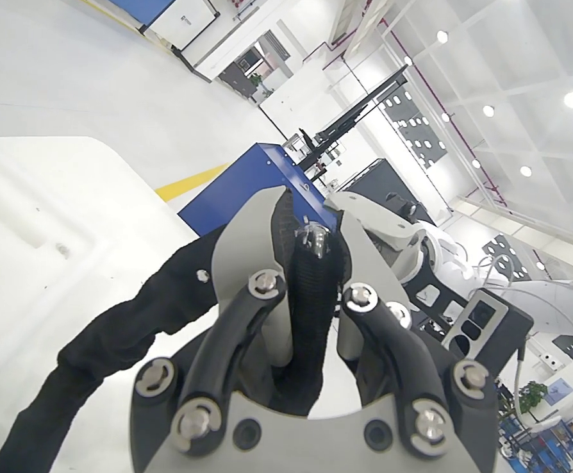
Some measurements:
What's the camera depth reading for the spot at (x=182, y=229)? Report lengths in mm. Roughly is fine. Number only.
640
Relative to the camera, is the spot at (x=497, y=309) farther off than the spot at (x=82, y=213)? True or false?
False
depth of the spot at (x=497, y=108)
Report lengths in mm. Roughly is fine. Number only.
5509
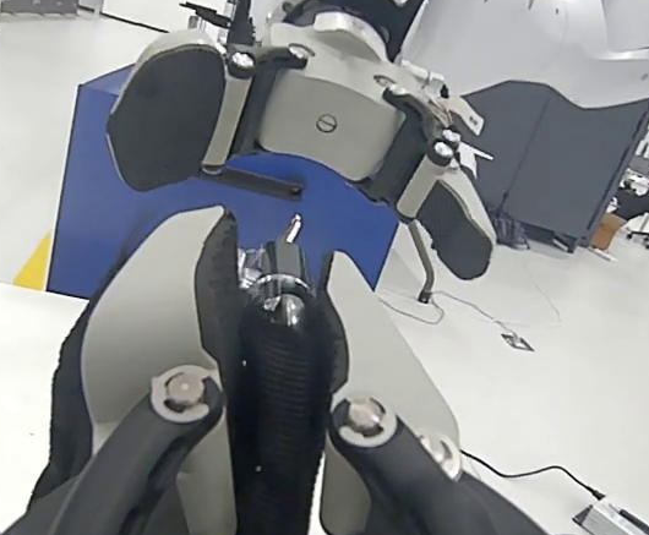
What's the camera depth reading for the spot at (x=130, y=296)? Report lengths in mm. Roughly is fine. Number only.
96
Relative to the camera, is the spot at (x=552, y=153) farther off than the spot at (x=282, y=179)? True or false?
True
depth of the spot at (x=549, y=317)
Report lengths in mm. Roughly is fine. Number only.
3268
